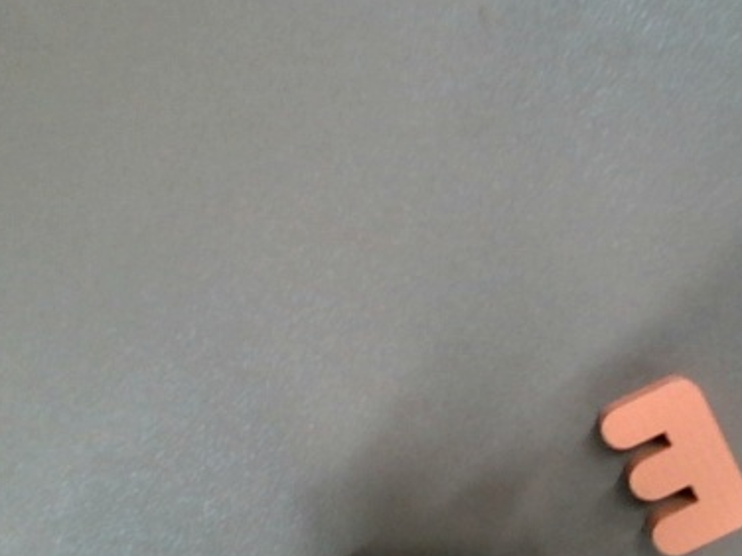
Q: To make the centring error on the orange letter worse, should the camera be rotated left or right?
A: Left
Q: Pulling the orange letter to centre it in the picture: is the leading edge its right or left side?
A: Left
